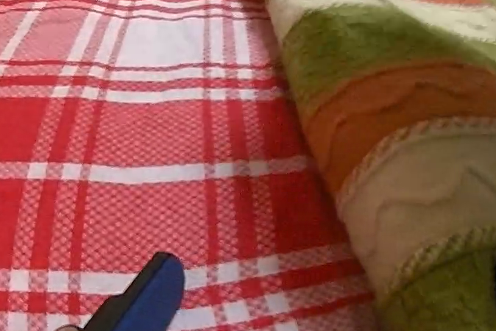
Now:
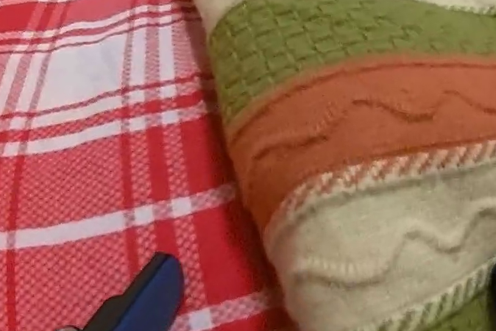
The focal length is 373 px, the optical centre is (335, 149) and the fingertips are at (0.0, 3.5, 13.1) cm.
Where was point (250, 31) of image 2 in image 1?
[322, 35]
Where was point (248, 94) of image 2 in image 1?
[323, 84]
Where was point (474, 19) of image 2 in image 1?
[491, 47]
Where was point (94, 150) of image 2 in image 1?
[176, 109]
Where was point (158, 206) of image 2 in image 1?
[237, 165]
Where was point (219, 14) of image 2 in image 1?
[292, 19]
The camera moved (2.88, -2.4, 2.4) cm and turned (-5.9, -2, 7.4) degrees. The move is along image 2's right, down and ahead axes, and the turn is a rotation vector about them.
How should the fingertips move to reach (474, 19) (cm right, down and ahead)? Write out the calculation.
In image 1: (491, 47)
Lens distortion: too large to triangulate
Depth ≈ 17.1 cm
Right of the camera ≈ 7.0 cm
Down from the camera ≈ -6.6 cm
Offset = (right, down, depth) - fingertips = (7.0, -6.6, 17.1) - (0.0, 3.5, 13.1) = (7.0, -10.1, 4.0) cm
Between the fingers? no
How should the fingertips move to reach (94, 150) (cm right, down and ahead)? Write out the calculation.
In image 1: (176, 109)
Lens distortion: too large to triangulate
Depth ≈ 12.3 cm
Right of the camera ≈ -9.4 cm
Down from the camera ≈ 0.1 cm
Offset = (right, down, depth) - fingertips = (-9.4, 0.1, 12.3) - (0.0, 3.5, 13.1) = (-9.4, -3.4, -0.8) cm
Between the fingers? no
